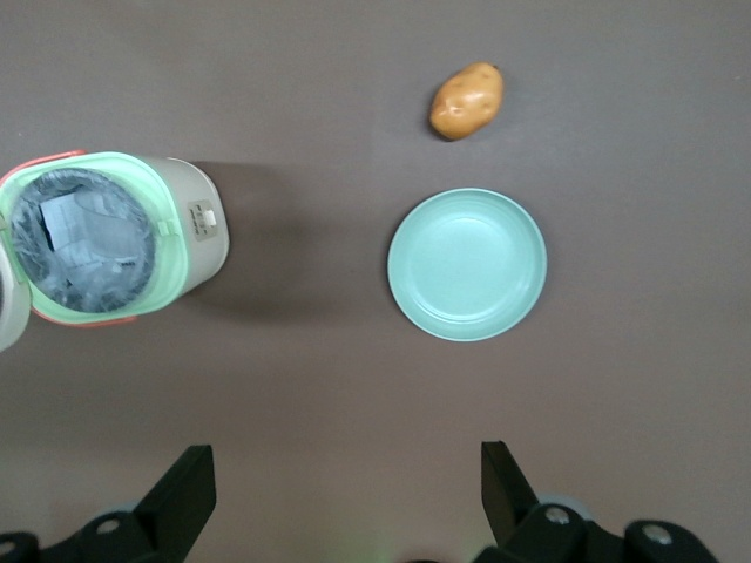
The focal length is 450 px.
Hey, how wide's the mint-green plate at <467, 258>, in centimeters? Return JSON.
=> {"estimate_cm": 20.0}
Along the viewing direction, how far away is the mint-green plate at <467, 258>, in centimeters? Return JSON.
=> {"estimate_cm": 58.7}
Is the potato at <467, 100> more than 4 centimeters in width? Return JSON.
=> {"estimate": true}
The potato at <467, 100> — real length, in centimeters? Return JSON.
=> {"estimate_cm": 9.0}
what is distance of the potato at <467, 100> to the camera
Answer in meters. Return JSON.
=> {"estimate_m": 0.499}
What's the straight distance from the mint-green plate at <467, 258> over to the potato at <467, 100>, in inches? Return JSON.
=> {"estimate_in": 7.6}
